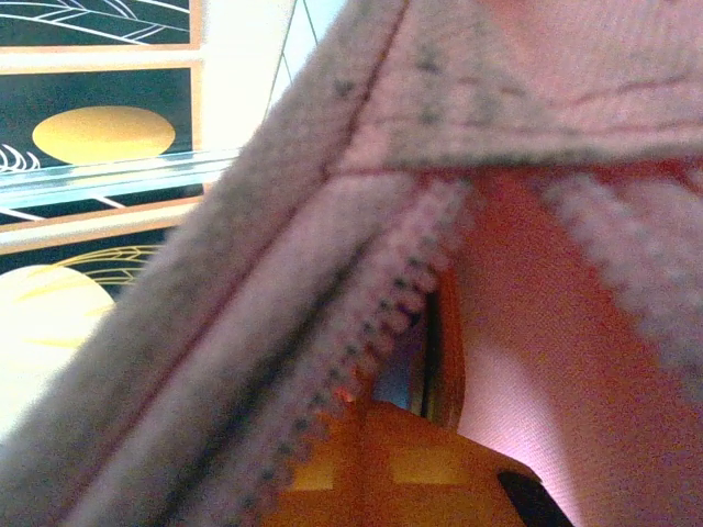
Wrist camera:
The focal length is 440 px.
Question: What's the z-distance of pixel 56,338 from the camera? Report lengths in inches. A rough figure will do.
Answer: Pixel 56,338 is at a depth of 25 in.

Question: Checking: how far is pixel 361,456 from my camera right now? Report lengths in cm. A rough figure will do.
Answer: Pixel 361,456 lies at roughly 7 cm from the camera.

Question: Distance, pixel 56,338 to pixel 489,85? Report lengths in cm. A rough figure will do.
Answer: Measured in 3D, the distance from pixel 56,338 to pixel 489,85 is 74 cm.

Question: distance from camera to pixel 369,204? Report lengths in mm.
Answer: The distance between the lens and pixel 369,204 is 68 mm.

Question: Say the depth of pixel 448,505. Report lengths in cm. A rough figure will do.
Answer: From the lens, pixel 448,505 is about 6 cm away.

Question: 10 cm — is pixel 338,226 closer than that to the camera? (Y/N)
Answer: Y

